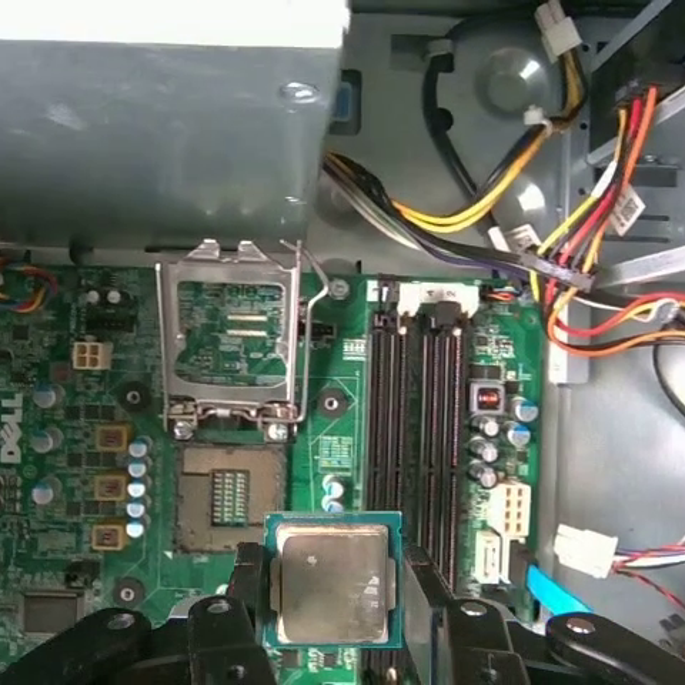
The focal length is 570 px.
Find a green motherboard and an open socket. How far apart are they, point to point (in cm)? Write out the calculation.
Green motherboard: at (334, 430), depth ≈ 21.6 cm
Open socket: at (227, 493), depth ≈ 21.3 cm
Offset across the image ≈ 4.7 cm
Depth offset = 21.6 - 21.3 = 0.3 cm
Total distance = √(offset across the image² + depth offset²) = √(4.7² + 0.3²) = 4.7 cm
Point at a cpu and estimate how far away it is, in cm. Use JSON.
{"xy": [330, 580], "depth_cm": 15.4}
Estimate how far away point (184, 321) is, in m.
0.215
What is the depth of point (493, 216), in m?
0.226
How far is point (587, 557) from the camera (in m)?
0.212
